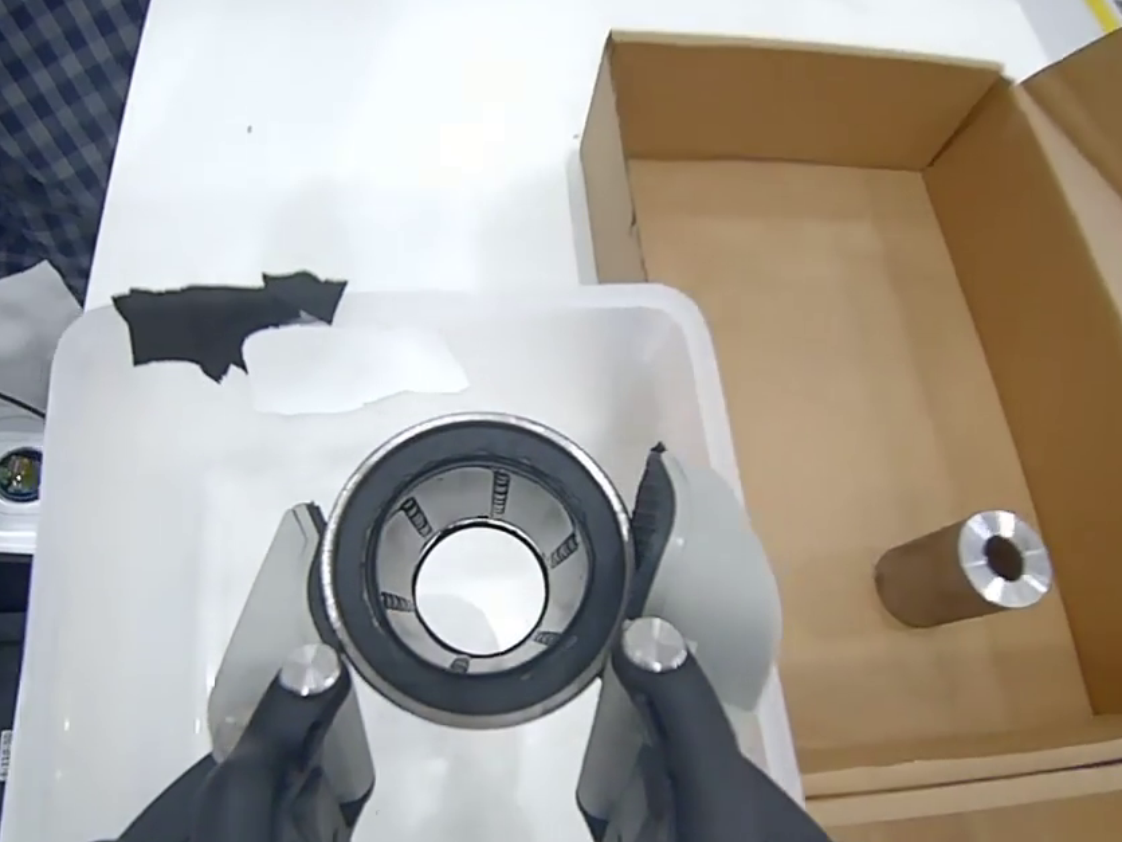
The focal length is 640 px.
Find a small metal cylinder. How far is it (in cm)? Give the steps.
Position in the image: (983, 563)
Opposite edges: (953, 524), (971, 616)
Apparent span = √((971 - 953)² + (616 - 524)²) = 94 px
True span ≈ 3.6 cm
Depth = focal length × true span / apparent span = 640 × 3.6 / 94 = 24.5 cm
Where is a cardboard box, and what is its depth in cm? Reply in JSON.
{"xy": [964, 288], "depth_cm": 32.6}
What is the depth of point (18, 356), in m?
0.855
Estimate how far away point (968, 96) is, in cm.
30.6
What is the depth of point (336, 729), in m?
0.086
